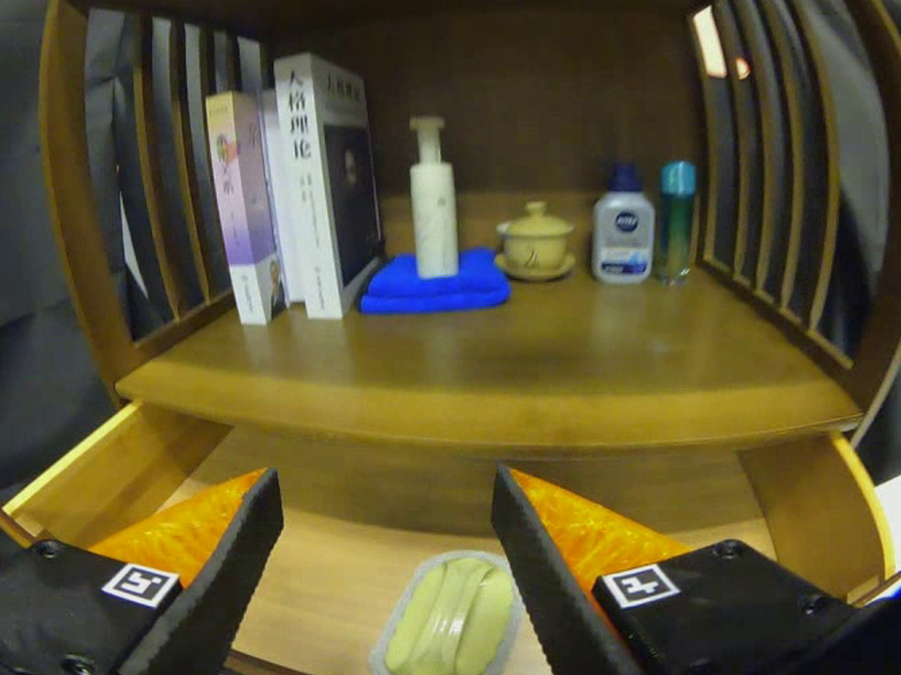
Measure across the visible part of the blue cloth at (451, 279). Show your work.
True size ≈ 12.6 cm
Edge pixels: (366, 288), (504, 275)
Size in pixels = sqrt((504 - 366)^2 + (288 - 275)^2) = 139 px
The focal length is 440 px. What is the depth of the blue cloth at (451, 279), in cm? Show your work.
Distance = focal length * true size / size in pixels = 440 * 12.6 / 139 = 39.9 cm
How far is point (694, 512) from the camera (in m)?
0.238
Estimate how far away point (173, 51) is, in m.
0.321
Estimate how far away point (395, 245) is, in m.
0.541
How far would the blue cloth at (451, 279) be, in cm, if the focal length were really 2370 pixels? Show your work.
Distance = focal length * true size / size in pixels = 2370 * 12.6 / 139 = 214.8 cm
